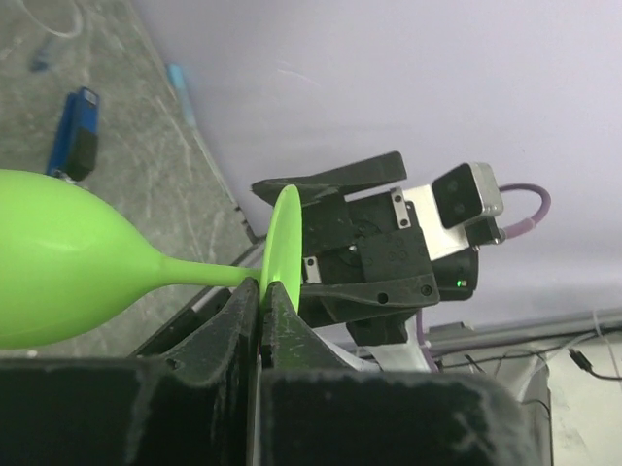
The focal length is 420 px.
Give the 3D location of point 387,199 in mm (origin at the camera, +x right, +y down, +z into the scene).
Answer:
(58, -26, 330)

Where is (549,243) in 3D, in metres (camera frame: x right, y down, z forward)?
(0.362, 0.016, 0.660)

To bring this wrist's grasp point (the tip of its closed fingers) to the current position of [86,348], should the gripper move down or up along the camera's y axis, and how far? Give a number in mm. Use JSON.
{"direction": "down", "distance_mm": 116}

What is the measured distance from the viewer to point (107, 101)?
59.7 cm

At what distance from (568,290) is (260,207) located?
1.773 ft

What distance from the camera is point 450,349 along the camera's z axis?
76.0 cm

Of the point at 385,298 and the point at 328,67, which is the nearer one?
the point at 385,298

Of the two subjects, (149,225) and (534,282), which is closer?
(149,225)

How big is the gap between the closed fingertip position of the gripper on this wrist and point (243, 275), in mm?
20

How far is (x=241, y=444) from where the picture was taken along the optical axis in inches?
2.61

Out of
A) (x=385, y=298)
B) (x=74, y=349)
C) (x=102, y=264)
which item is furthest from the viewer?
(x=74, y=349)

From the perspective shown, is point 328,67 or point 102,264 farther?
point 328,67

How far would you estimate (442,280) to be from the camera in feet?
1.279

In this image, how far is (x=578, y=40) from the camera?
547 millimetres

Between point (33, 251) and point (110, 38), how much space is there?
24.68 inches

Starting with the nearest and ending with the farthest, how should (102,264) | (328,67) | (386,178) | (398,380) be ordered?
1. (398,380)
2. (102,264)
3. (386,178)
4. (328,67)

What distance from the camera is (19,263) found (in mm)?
140

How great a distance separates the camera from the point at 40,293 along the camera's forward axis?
143 millimetres

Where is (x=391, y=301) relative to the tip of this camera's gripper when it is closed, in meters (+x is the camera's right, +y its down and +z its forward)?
(0.070, 0.028, 0.138)

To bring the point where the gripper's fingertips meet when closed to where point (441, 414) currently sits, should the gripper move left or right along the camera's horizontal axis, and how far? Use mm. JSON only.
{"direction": "right", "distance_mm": 26}

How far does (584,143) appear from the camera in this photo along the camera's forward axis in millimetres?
591

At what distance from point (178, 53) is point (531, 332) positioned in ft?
2.546

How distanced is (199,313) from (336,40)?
0.467 meters

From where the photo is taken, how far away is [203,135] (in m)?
0.783

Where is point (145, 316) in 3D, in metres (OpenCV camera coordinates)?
(-0.223, 0.112, 0.548)

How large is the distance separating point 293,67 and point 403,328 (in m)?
0.459

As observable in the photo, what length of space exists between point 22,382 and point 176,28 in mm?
825
